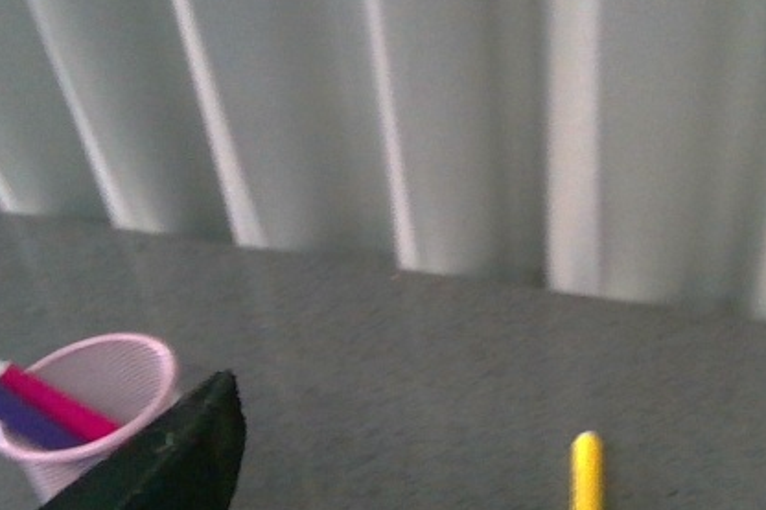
Gripper needs to face the pink pen. What's the shift across and up/down? A rough figure will do. Reply in plain English. Answer: For the TCP to aim directly at the pink pen, the required in-plane correction is 21 cm left and 22 cm down.
Measured only along the gripper's pointing direction, how far away from the fingertips is the pink pen? A rough figure will do. Reply in plain English. Answer: In the pointing direction, the distance still to close between the jaws and the pink pen is 21 cm.
